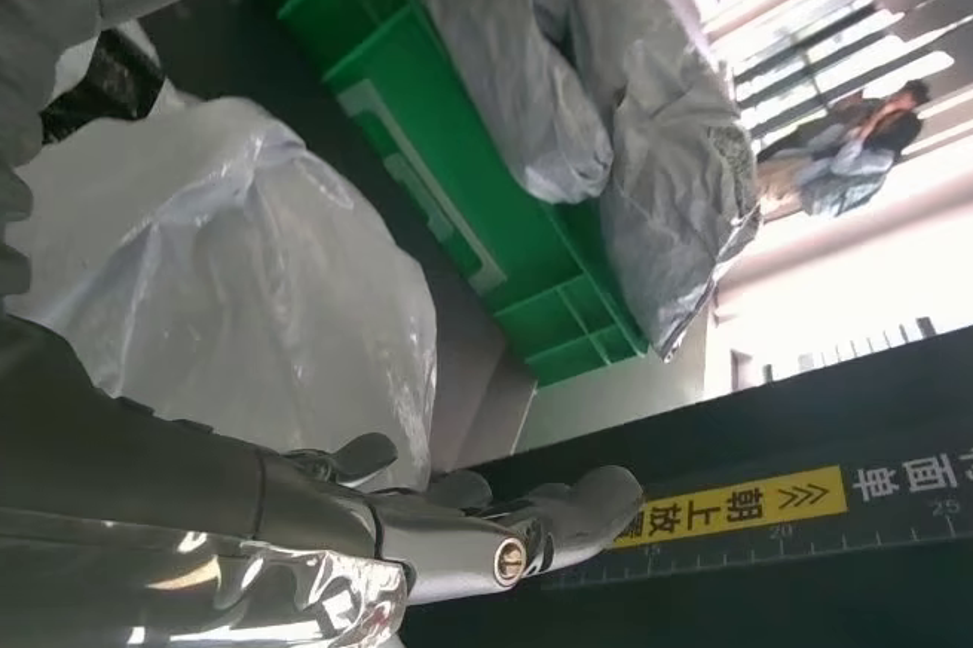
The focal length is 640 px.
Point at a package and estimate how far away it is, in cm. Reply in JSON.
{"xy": [519, 79], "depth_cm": 37.4}
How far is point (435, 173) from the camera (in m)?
0.44
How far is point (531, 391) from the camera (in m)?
0.48
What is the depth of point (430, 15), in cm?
38.0
